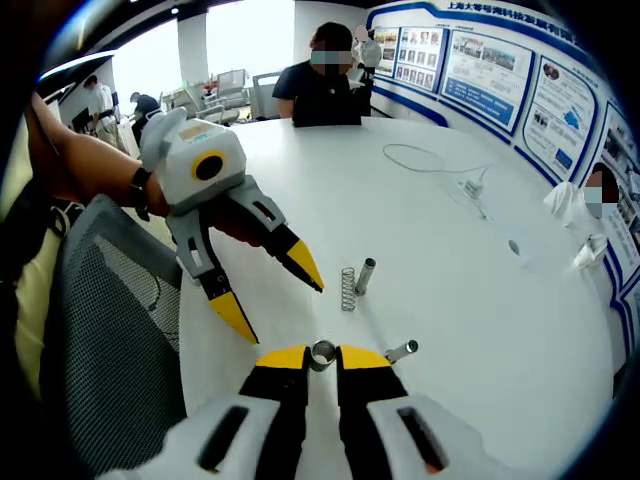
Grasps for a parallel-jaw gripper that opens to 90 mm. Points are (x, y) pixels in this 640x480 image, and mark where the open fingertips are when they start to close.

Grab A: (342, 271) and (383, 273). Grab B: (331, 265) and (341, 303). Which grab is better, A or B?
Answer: A

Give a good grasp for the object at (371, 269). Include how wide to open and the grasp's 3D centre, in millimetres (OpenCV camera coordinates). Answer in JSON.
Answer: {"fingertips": [[345, 286], [380, 270]], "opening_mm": 47, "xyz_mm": [44, 34, 224]}

